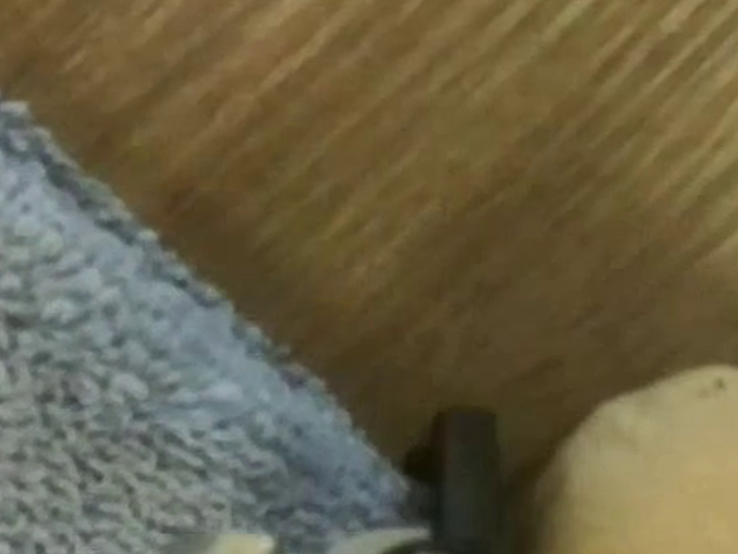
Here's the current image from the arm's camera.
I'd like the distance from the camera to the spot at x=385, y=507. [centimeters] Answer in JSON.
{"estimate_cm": 16.6}
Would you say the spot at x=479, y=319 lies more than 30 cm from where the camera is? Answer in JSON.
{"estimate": false}
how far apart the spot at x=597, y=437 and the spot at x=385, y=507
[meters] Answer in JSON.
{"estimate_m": 0.029}
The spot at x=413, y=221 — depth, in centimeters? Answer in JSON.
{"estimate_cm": 16.6}
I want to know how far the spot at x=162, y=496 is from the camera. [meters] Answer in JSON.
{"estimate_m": 0.161}
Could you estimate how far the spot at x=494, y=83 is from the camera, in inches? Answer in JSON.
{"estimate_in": 6.4}
